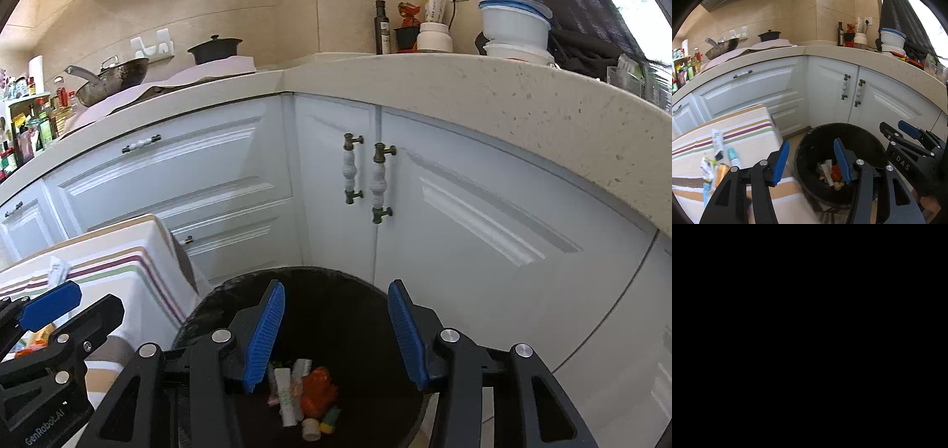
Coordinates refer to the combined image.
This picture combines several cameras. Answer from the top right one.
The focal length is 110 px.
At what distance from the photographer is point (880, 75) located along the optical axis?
0.896 feet

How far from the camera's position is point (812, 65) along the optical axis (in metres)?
0.60

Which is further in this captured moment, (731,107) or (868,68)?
(731,107)

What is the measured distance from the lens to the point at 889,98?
275 millimetres

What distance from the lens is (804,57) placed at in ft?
1.97

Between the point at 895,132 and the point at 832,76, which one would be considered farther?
the point at 832,76

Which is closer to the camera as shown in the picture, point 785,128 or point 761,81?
point 761,81

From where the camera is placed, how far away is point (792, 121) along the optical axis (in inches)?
33.34

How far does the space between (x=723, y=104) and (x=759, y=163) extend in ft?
2.12

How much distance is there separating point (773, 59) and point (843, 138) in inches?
21.36

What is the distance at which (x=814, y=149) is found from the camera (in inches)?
13.59

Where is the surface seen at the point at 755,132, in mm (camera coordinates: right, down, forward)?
(-136, 41, 228)

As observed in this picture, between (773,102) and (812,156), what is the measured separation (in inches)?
18.58

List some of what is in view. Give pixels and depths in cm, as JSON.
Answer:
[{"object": "striped cloth", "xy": [744, 131], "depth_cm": 23.2}]

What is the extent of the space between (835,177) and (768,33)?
38.80 inches

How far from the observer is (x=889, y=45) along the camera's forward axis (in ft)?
1.31

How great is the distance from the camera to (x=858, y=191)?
0.157ft

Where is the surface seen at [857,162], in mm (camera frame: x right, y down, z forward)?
(37, 38, 73)
